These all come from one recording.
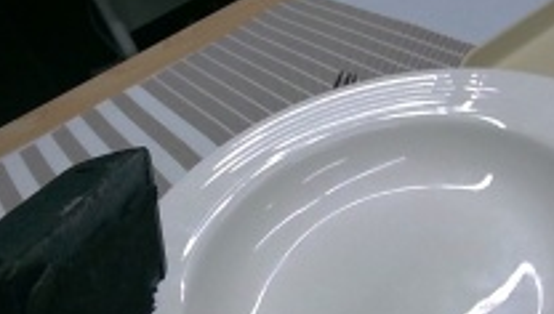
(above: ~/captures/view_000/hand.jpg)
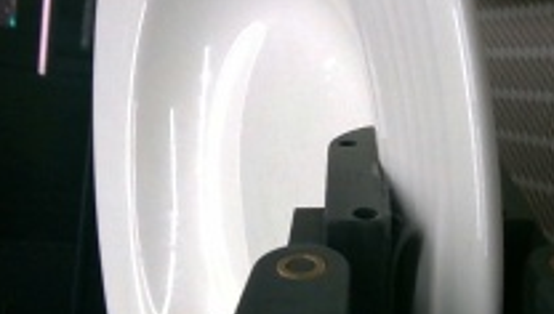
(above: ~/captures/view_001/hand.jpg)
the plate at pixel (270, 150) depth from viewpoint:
20 cm
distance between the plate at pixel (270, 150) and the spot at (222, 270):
6 cm
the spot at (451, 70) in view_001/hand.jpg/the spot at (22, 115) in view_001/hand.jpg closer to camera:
the spot at (451, 70) in view_001/hand.jpg
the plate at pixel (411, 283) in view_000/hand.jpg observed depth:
21 cm
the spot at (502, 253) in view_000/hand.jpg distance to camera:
20 cm
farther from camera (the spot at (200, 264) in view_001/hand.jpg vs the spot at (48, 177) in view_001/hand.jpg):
the spot at (48, 177) in view_001/hand.jpg
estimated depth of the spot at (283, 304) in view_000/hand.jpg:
22 cm
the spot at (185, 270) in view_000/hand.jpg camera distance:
22 cm
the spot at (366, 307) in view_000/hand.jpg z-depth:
21 cm
